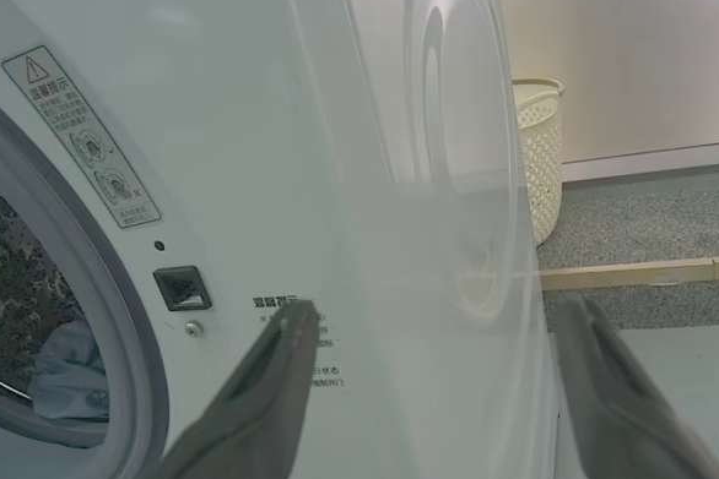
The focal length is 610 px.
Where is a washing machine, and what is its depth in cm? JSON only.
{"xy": [81, 80], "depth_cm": 24.6}
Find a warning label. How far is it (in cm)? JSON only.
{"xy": [32, 67], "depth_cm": 24.9}
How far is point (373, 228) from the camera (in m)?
0.253
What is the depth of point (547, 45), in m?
1.154
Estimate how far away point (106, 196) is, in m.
0.272
